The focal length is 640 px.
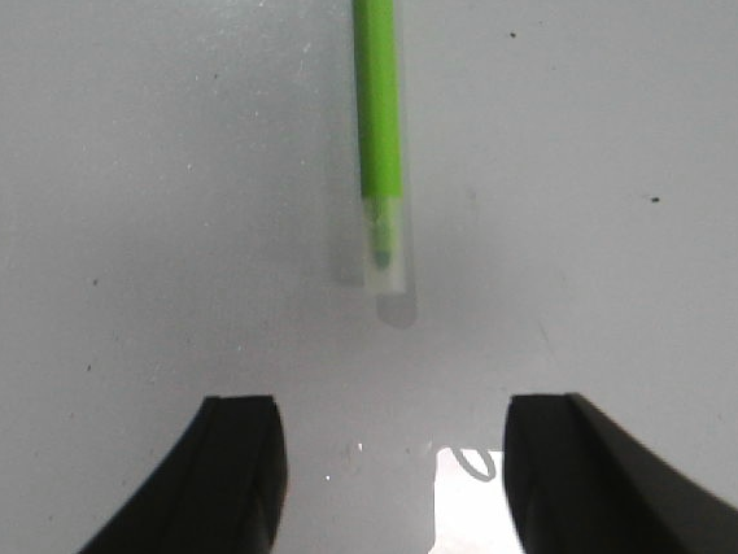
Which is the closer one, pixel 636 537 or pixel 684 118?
pixel 636 537

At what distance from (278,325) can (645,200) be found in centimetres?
15.3

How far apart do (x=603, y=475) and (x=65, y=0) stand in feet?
0.892

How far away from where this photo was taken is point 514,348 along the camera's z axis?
0.249 metres

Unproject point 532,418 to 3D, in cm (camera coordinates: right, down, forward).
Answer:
(2.7, 2.3, 10.5)

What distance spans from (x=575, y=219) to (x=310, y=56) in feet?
0.409

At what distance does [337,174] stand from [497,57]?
0.261 ft

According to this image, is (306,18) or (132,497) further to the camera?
(306,18)

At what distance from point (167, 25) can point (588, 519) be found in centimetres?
24.8

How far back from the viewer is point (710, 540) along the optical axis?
0.072 metres

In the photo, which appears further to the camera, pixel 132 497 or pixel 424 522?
pixel 424 522

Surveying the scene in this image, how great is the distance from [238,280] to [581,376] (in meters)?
0.139

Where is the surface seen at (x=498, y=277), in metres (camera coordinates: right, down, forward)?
(0.051, 0.000, 0.251)

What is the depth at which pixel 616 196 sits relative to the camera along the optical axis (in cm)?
25.2

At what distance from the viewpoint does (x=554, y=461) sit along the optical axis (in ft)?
0.311

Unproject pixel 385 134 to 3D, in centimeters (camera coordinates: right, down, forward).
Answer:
(0.7, -5.7, 25.4)

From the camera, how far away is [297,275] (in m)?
0.252

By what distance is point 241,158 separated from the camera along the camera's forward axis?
0.256 metres

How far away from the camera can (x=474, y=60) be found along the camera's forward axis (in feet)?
0.843

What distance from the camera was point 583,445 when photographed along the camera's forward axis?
98 mm

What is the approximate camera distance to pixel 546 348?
24.8cm
